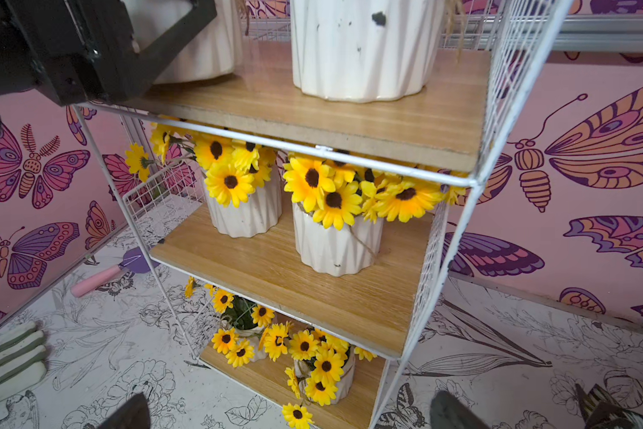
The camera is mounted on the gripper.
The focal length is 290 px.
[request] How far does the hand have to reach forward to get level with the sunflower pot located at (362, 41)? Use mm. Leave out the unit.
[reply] 114
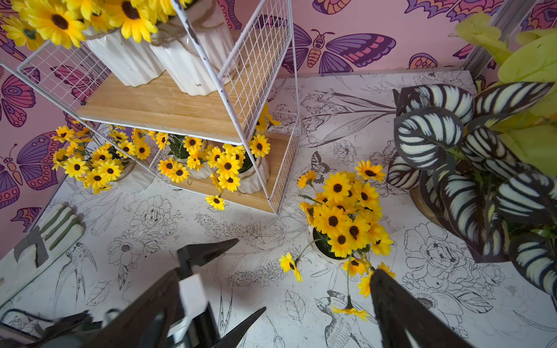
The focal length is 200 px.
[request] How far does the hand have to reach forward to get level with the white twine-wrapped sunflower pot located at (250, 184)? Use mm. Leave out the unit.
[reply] 290
